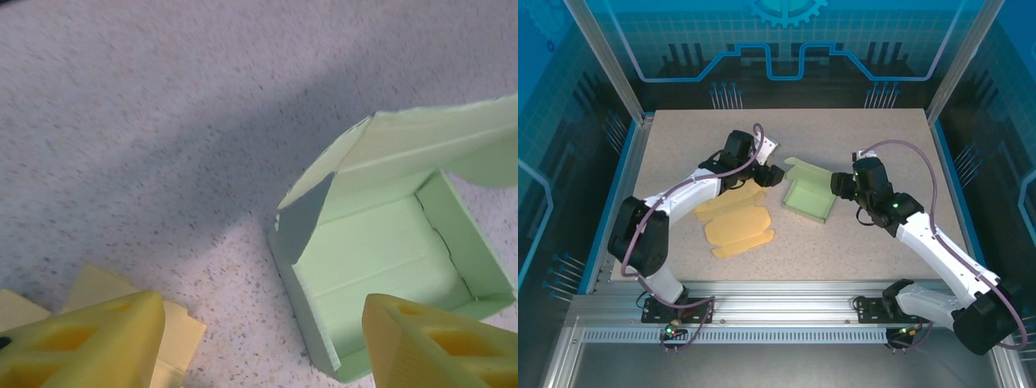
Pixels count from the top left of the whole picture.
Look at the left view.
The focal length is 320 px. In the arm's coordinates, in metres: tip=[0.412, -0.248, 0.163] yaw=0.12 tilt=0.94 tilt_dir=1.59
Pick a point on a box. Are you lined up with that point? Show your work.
Box: pixel (389, 266)
Going straight down, the gripper lands at: (236, 332)
Offset right in the picture: about 0.124 m
Offset up in the picture: about 0.052 m
Picture right, in the arm's axes = (cos(yaw), sin(yaw)) = (cos(0.12), sin(0.12)) = (0.993, 0.120)
Picture up, in the arm's axes = (-sin(yaw), cos(yaw)) = (-0.120, 0.993)
Move = offset right * picture right + offset up * picture up = 0.124 * (0.993, 0.120) + 0.052 * (-0.120, 0.993) = (0.117, 0.067) m
Target = tip + move = (0.412, -0.248) + (0.117, 0.067) = (0.529, -0.181) m
Distance to move = sqrt(0.117^2 + 0.067^2) = 0.135 m
Lined up (within 0.02 m)? 0.135 >= 0.02, so no
